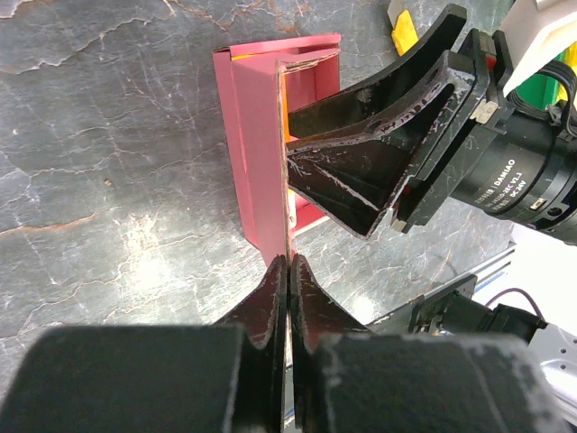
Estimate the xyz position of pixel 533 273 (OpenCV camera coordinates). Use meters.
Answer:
(0.508, 0.120, 0.743)

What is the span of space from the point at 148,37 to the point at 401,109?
0.433 feet

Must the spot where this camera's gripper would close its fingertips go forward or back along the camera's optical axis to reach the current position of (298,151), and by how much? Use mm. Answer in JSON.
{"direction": "forward", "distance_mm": 41}

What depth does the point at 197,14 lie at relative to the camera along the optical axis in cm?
19.1

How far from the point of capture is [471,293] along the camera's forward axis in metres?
0.627

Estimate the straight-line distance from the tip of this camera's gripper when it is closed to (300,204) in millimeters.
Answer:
131

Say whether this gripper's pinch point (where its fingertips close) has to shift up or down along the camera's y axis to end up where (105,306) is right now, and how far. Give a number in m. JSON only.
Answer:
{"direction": "down", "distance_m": 0.034}

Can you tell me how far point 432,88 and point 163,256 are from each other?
179 mm

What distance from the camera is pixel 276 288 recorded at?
0.104m

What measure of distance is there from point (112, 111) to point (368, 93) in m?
0.142

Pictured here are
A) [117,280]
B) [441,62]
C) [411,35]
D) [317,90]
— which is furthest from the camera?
[411,35]

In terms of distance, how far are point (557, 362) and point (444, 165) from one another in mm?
405

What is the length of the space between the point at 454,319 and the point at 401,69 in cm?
45.5

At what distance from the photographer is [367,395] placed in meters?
0.030

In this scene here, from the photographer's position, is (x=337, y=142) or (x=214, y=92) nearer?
(x=337, y=142)

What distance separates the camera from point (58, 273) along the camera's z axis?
18.7 cm

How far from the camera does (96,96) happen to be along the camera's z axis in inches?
6.78

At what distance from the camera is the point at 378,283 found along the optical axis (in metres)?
0.416

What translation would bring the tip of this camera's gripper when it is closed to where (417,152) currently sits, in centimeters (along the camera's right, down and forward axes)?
(5.6, -4.8, 0.3)

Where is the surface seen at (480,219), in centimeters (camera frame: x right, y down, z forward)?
(30.5, 0.4, 57.3)

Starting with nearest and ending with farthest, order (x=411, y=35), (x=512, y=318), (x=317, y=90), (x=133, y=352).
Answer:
(x=133, y=352) → (x=317, y=90) → (x=411, y=35) → (x=512, y=318)

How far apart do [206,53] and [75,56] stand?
0.067m

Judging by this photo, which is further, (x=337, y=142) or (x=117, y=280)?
(x=117, y=280)

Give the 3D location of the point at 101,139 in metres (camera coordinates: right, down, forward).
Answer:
(-0.099, -0.040, 0.180)

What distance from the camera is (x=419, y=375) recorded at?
0.102 feet

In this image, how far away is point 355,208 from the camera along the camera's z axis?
19.8 cm

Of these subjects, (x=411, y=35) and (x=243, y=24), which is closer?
(x=243, y=24)
